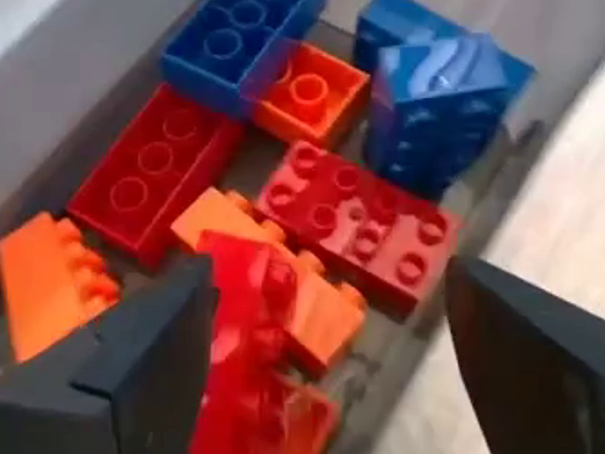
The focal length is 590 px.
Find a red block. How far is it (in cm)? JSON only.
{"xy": [164, 162], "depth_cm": 21.0}
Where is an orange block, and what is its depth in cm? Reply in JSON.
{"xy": [304, 111], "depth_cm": 21.3}
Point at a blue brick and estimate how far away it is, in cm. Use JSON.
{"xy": [224, 57], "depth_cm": 20.0}
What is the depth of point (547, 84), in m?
0.246
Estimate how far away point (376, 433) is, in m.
0.190
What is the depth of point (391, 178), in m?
0.198
